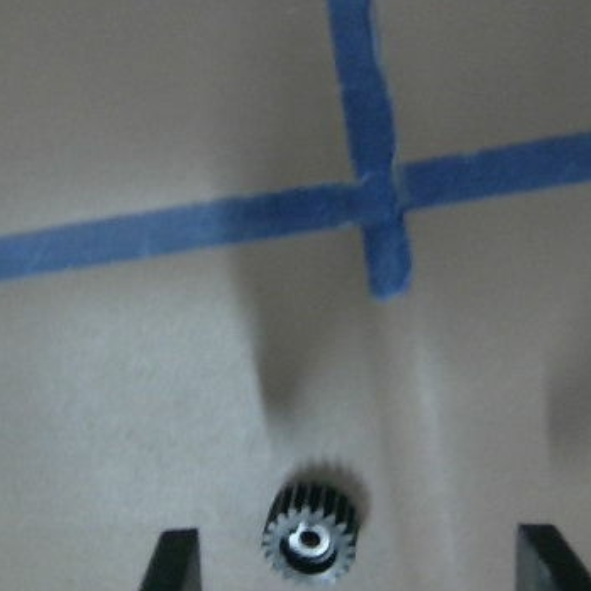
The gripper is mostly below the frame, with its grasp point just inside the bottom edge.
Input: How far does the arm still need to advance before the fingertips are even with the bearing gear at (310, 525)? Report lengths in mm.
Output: ~23 millimeters
